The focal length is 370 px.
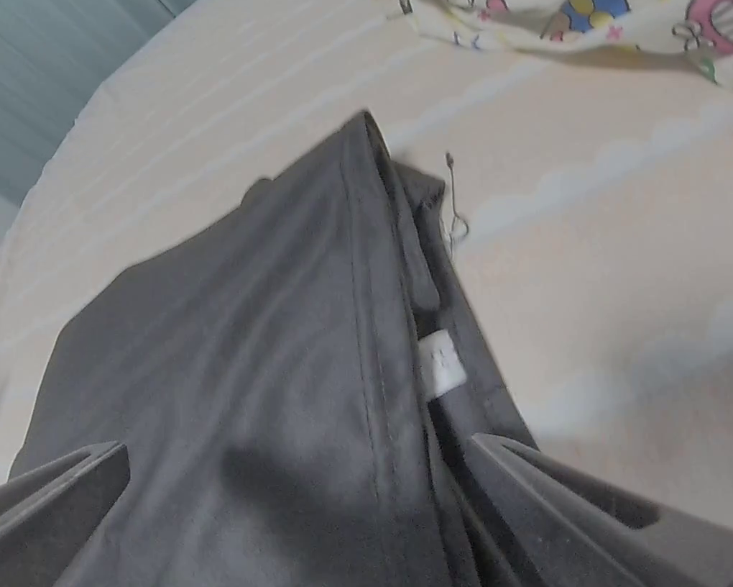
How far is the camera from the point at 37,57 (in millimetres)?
1002

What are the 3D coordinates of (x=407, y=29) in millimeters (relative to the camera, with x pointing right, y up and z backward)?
(39, 195, -243)

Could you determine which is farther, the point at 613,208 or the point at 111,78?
the point at 111,78

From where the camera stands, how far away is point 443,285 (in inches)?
5.65

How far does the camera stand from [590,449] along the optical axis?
0.337ft

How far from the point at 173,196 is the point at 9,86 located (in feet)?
6.047

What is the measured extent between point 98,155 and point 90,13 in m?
1.171

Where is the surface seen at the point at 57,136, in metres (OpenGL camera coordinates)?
(-1.511, 0.778, -1.341)

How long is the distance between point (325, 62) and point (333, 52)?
12 mm

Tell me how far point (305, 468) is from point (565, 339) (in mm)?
95

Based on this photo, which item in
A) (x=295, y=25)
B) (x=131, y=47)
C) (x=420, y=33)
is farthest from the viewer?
(x=131, y=47)

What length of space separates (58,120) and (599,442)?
2112mm

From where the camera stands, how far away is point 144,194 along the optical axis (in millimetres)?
312

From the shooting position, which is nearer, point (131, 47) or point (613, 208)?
point (613, 208)

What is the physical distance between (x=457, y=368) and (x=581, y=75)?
156 millimetres

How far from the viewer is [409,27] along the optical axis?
0.243 m

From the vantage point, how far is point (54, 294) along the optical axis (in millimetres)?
316

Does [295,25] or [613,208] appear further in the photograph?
[295,25]

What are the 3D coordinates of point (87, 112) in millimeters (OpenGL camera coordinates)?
(-806, 534, -818)

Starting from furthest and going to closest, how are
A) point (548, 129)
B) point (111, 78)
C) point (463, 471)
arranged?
point (111, 78)
point (548, 129)
point (463, 471)

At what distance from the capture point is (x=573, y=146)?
0.148 metres

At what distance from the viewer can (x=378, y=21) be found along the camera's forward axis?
267mm

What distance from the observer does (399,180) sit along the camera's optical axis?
159 mm
